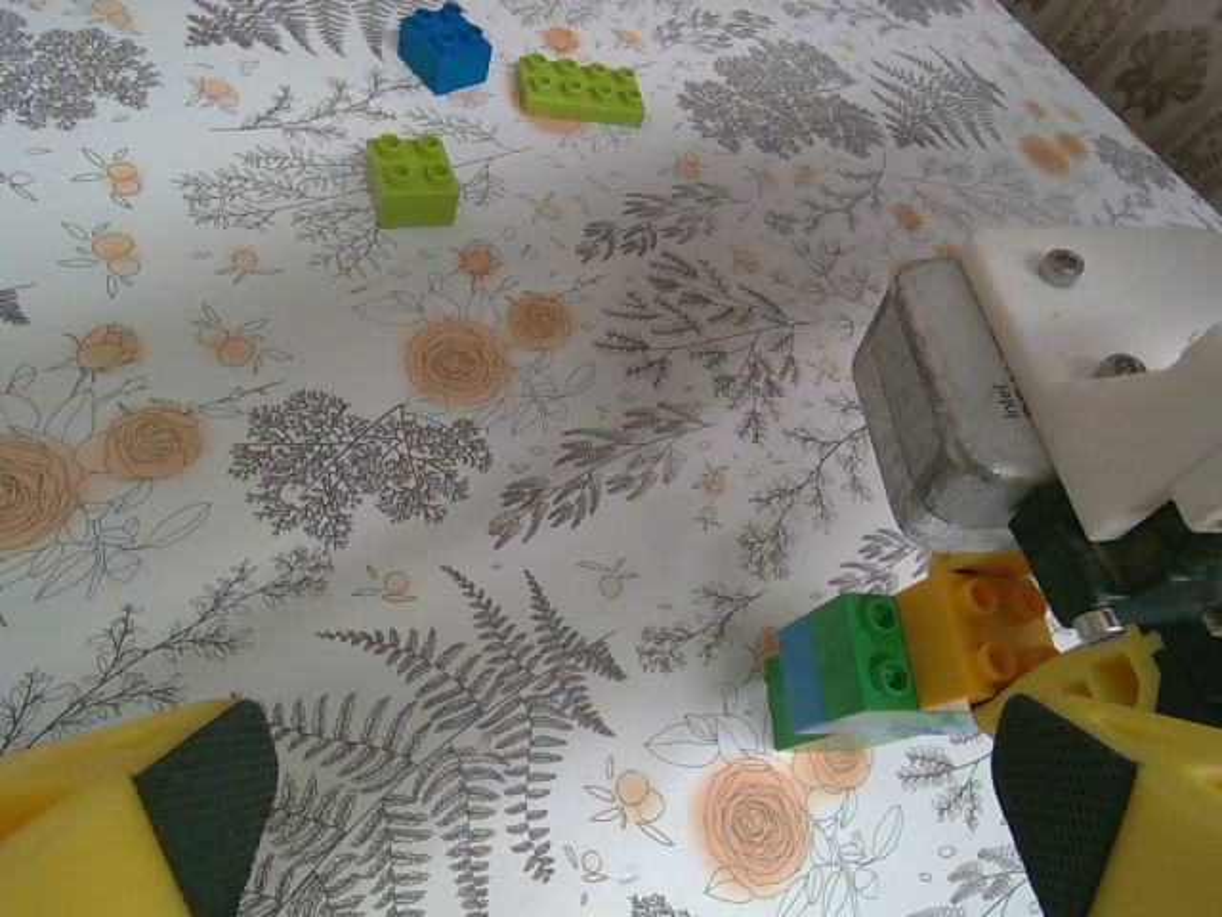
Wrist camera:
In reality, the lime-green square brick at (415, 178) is 3.4 centimetres wide.
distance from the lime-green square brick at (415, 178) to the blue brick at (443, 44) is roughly 8.6 centimetres
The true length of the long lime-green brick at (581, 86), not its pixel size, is 6.4 centimetres.
